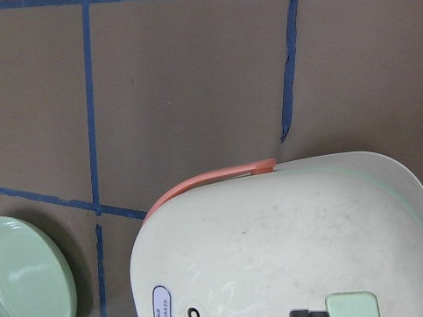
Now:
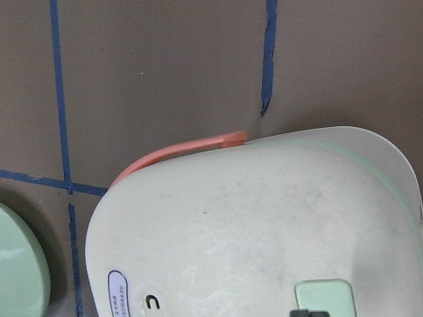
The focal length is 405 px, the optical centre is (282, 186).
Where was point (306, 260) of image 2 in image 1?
[335, 275]
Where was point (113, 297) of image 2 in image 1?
[157, 310]
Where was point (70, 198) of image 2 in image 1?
[98, 219]
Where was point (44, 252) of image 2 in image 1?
[71, 271]
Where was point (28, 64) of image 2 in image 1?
[61, 94]
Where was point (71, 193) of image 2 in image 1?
[99, 214]
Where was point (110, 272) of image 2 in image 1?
[155, 287]
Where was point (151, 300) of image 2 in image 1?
[193, 313]
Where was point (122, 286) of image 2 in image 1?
[165, 300]
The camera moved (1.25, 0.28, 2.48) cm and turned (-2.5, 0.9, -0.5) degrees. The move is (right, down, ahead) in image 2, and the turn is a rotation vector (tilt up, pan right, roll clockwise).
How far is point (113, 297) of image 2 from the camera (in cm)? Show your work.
In image 1: (157, 310)
Lens distortion: small
Corrected for the turn = (157, 310) rotated by (2.5, -0.9, 0.5) degrees = (151, 290)
Disparity in x = 151 - 113 = 38 px
Pixels from centre = 151 - 282 = -131 px
Depth = (focal length × move right - pixels from centre × move ahead) / disparity = (405 × 1.25 - (-131) × 2.48) / 38 = (506.25 - (-324.88)) / 38 = 831.13 / 38 = 21.9 cm
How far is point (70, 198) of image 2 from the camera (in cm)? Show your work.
In image 1: (98, 219)
Lens distortion: small
Corrected for the turn = (98, 219) rotated by (2.5, -0.9, 0.5) degrees = (91, 200)
Disparity in x = 91 - 70 = 21 px
Pixels from centre = 91 - 282 = -191 px
Depth = (focal length × move right - pixels from centre × move ahead) / disparity = (405 × 1.25 - (-191) × 2.48) / 21 = (506.25 - (-473.68)) / 21 = 979.93 / 21 = 46.7 cm
